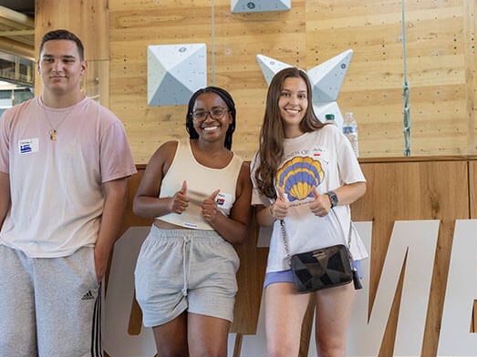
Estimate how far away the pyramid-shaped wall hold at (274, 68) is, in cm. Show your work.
Endpoints: (265, 81), (290, 64)
Physical size ≈ 25.1 cm
Apparent size = √((290 − 265)² + (81 − 64)²) = 30 px
Focal length ≈ 780 px
Depth = focal length × physical size ÷ apparent size = 780 × 25.1 ÷ 30 = 652.6 cm
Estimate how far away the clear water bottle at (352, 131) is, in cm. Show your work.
Endpoints: (352, 113), (354, 154)
Physical size ≈ 27.4 cm
Apparent size = √((354 − 352)² + (154 − 113)²) = 41 px
Depth = focal length × physical size ÷ apparent size = 780 × 27.4 ÷ 41 = 521.3 cm
